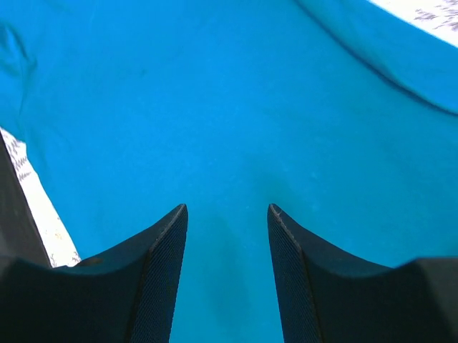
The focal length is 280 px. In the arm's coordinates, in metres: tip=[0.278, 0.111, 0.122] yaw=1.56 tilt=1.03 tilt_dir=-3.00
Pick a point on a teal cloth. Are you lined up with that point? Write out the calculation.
Teal cloth: at (227, 108)
Going straight down, the gripper lands at: (257, 212)
Error right in the image ~ -0.028 m
Error up in the image ~ 0.099 m
Image right, in the arm's axes = (cos(yaw), sin(yaw)) = (cos(1.56), sin(1.56)) = (0.011, 1.000)
Image up, in the arm's axes = (-sin(yaw), cos(yaw)) = (-1.000, 0.011)
Move = error right * image right + error up * image up = -0.028 * (0.011, 1.000) + 0.099 * (-1.000, 0.011) = (-0.099, -0.027) m
Target = tip + move = (0.278, 0.111) + (-0.099, -0.027) = (0.179, 0.084) m
Length of the move = sqrt((-0.099)**2 + (-0.027)**2) = 0.103 m
Lined up (within 0.02 m)? 0.103 >= 0.02, so no
